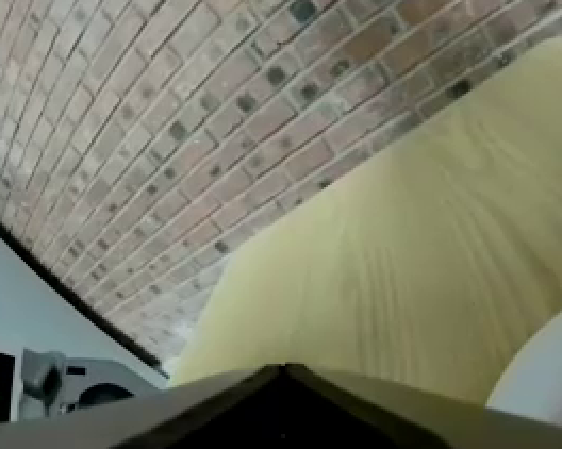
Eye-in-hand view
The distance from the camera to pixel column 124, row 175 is 812 mm.
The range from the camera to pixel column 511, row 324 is 143 mm.
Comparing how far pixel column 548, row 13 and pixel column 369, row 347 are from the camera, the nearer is pixel column 369, row 347.
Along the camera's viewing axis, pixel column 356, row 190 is 410 mm out.
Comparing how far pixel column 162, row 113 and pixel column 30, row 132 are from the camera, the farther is pixel column 30, row 132.
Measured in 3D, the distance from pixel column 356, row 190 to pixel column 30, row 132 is 961 mm.
